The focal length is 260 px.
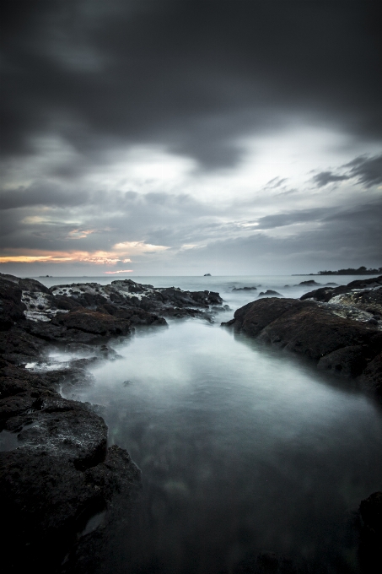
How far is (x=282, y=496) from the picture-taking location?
4.06 metres

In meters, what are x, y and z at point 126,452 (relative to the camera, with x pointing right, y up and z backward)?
(-1.11, -2.84, -4.46)

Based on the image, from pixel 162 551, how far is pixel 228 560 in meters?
0.81

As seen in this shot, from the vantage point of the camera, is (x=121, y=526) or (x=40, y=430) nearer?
(x=121, y=526)

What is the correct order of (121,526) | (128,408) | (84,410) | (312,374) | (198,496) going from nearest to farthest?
(121,526) < (198,496) < (84,410) < (128,408) < (312,374)

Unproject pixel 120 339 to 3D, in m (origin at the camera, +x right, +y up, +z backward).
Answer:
(-3.81, -2.84, -14.02)

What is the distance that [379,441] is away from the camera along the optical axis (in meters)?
5.46

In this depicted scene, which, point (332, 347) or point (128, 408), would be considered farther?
point (332, 347)

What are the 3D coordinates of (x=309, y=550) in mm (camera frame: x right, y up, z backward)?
(1470, -3282, -3244)

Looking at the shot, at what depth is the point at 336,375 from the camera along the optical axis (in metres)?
8.38

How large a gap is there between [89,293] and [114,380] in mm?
18729

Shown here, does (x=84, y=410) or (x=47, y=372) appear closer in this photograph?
(x=84, y=410)

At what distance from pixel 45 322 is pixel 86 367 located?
5799 mm

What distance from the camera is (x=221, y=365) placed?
10.6 metres

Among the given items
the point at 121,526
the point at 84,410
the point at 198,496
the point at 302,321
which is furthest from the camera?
the point at 302,321

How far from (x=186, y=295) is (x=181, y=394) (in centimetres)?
2555

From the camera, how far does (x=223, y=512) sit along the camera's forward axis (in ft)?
12.4

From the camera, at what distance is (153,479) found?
4.30 m

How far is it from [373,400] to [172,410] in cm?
532

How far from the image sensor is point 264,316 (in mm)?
14281

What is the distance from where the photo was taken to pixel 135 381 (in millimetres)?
8688

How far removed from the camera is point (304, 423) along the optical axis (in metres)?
6.15

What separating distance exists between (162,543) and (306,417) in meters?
4.46
